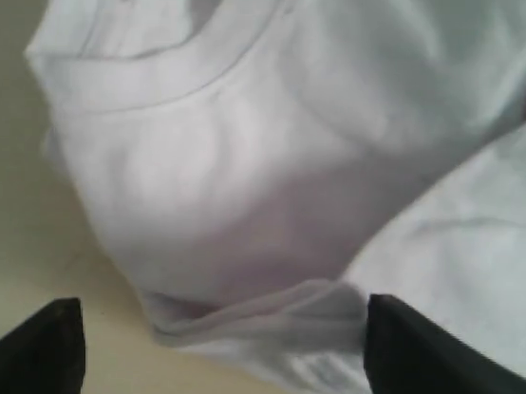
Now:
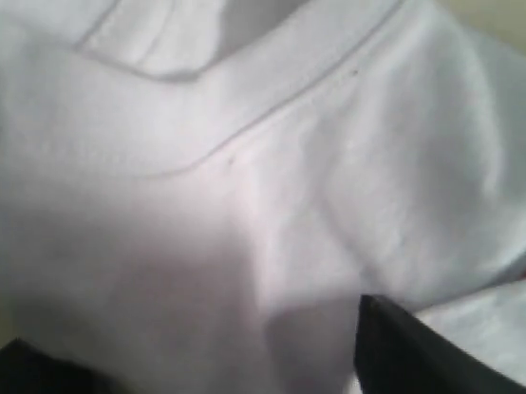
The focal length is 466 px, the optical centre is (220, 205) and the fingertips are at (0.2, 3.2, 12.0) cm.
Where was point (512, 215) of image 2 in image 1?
[470, 75]
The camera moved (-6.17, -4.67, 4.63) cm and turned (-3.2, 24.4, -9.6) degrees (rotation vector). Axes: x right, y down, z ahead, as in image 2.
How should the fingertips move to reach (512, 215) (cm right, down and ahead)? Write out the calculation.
Same point in image 1: (470, 75)
Lens distortion: small
Corrected for the turn = (470, 75) rotated by (3.2, -24.4, 9.6) degrees = (271, 88)
Parallax in x = 271 - 512 = -241 px
Pixels from centre = 271 - 220 = 51 px
Depth = (focal length * move right - pixels from centre * move ahead) / parallax = (466 * (-6.17) - 51 * 4.63) / (-241) = (-2875.22 - 236.13) / (-241) = -3111.35 / (-241) = 12.9 cm
Right of the camera = (x - centre x) * depth / focal length = (512 - 220) * 12.9 / 466 = 8.1 cm
Down from the camera = (y - centre y) * depth / focal length = (215 - 205) * 12.9 / 466 = 0.3 cm
From the fingertips = (right, down, depth) - fingertips = (8.1, 0.3, 12.9) - (0.2, 3.2, 12.0) = (7.9, -2.9, 0.9) cm
Between the fingers? no
